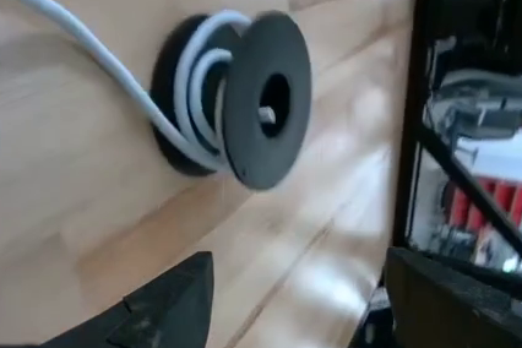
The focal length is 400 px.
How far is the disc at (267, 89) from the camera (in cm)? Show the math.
Real size ≈ 6.9 cm
Edge pixels: (260, 189), (273, 12)
Size in pixels = √((273 - 260)² + (189 - 12)²) = 177 px
Depth = focal length · real size / size in pixels = 400 · 6.9 / 177 = 15.6 cm
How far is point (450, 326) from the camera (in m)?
0.073
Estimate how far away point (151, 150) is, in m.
0.155
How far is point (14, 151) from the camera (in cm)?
11.0
